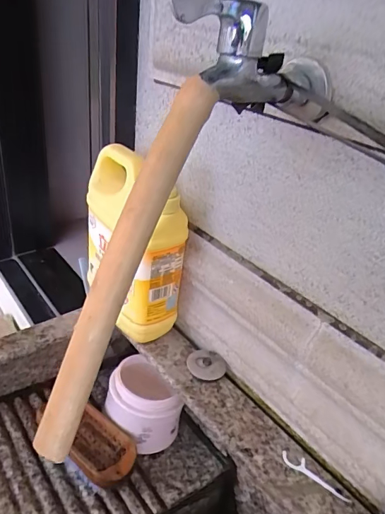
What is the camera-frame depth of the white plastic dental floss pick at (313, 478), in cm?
40.6
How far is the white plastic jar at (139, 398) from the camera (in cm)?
53.4
